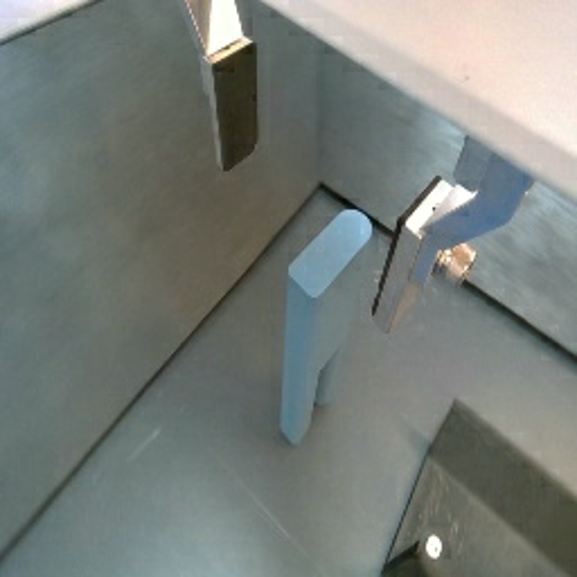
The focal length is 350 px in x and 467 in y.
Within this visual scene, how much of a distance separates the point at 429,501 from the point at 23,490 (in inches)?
11.45

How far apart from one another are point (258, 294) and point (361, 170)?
0.162 metres

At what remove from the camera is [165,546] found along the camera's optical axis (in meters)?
0.247

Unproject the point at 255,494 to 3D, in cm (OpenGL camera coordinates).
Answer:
(-2.0, -11.5, -26.5)

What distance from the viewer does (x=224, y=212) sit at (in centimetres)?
34.0

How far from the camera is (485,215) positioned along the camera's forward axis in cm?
8.8

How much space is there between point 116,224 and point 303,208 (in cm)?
20.6

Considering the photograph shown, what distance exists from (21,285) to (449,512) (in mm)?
330

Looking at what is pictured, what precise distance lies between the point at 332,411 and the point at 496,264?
0.199 m

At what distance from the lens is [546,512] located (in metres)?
0.243

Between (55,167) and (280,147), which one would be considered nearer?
(55,167)

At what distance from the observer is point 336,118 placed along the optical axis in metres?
0.411

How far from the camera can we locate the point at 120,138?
0.283 meters

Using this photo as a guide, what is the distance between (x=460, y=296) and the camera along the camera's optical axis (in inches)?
14.12

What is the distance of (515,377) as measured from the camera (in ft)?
1.042

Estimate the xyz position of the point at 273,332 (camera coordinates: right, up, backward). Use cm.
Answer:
(-0.8, -2.9, -33.2)

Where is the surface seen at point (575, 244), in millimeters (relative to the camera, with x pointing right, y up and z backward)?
(268, 32, -319)

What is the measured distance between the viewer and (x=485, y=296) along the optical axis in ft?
1.153

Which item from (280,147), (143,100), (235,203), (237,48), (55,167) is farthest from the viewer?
(280,147)

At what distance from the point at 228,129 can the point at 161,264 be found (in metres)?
0.170

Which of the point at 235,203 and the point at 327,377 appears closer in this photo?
the point at 327,377

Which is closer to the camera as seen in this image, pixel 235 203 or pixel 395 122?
pixel 235 203

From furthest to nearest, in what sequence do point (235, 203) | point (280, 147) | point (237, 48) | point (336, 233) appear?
point (280, 147)
point (235, 203)
point (336, 233)
point (237, 48)
